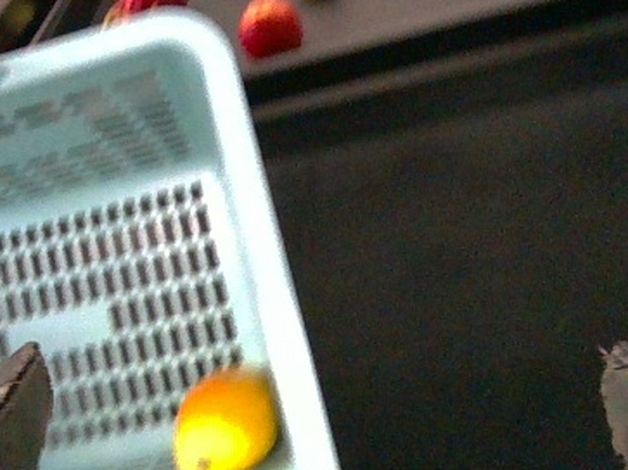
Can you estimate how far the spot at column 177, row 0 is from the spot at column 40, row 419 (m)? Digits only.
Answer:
1.168
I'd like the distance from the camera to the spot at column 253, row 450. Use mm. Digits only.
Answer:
410
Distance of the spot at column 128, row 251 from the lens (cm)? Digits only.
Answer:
53.0
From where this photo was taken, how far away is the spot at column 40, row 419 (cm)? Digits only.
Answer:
9.5
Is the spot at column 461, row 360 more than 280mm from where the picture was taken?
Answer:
yes
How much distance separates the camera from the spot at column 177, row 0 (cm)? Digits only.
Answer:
116.2
